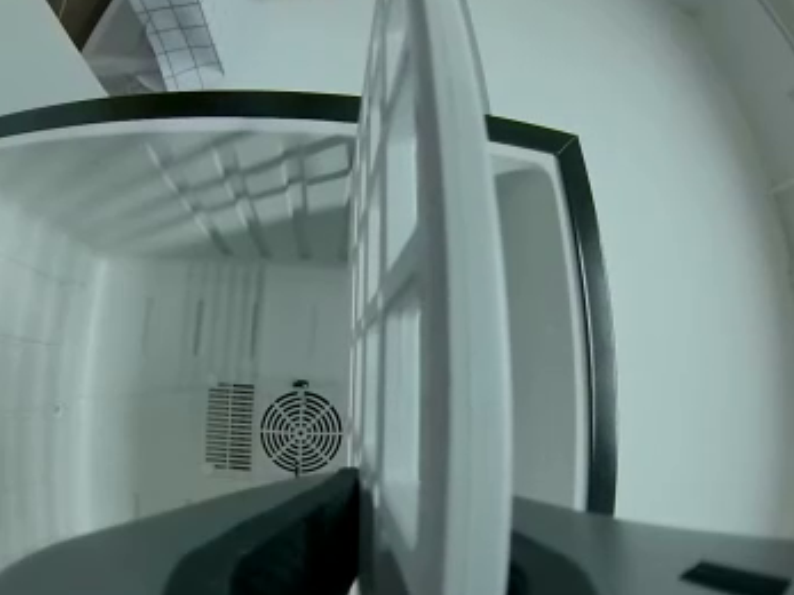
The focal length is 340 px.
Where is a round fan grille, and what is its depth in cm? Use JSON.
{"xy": [298, 426], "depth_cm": 32.8}
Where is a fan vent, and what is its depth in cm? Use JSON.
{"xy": [232, 401], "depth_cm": 33.7}
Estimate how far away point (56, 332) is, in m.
0.284
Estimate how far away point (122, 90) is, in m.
0.850
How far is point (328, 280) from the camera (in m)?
0.368
